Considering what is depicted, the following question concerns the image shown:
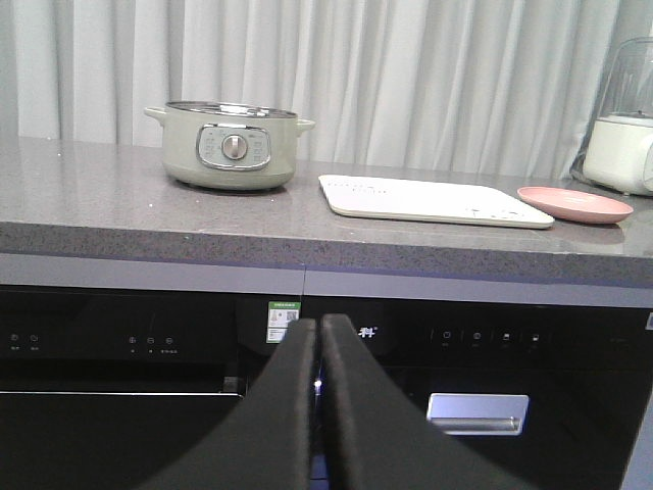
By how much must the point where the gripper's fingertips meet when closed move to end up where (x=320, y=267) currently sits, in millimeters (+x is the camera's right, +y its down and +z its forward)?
(10, 32, 574)

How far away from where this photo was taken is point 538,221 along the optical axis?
830mm

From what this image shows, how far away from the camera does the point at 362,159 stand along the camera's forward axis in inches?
51.68

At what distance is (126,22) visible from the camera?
3.875 feet

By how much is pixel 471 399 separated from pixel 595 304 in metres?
0.236

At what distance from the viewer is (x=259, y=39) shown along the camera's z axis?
1.186m

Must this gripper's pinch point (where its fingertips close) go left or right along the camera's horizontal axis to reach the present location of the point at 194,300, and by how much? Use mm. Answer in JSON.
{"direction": "left", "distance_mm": 164}

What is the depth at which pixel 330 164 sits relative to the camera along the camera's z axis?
1.243m

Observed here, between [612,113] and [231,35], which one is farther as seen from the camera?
[612,113]

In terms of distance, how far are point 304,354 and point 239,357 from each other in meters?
0.665

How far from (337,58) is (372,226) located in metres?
0.622

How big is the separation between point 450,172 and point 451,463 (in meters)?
1.311

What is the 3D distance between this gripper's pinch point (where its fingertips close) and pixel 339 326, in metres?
0.014

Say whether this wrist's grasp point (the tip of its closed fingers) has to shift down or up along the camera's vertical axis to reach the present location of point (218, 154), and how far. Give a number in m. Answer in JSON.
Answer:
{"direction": "up", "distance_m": 0.141}

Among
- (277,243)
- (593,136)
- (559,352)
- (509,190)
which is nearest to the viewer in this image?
(277,243)

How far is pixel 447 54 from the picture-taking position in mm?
1256

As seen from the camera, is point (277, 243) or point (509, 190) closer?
point (277, 243)

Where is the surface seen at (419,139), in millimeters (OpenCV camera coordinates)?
(277, -219, 1317)

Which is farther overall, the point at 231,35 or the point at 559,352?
the point at 231,35

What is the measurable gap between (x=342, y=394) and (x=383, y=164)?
1.251 metres

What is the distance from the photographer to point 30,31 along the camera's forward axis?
3.778ft

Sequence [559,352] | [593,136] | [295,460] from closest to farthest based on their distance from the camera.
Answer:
[295,460], [559,352], [593,136]

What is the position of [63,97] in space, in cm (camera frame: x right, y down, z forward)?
(-59.7, -30.0, 121.5)

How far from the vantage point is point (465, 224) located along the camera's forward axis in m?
0.821

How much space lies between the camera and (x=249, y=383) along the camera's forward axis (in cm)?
74.2

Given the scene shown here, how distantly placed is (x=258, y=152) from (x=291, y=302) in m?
0.264

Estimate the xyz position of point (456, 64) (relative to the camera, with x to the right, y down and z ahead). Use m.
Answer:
(0.351, -0.390, 1.247)
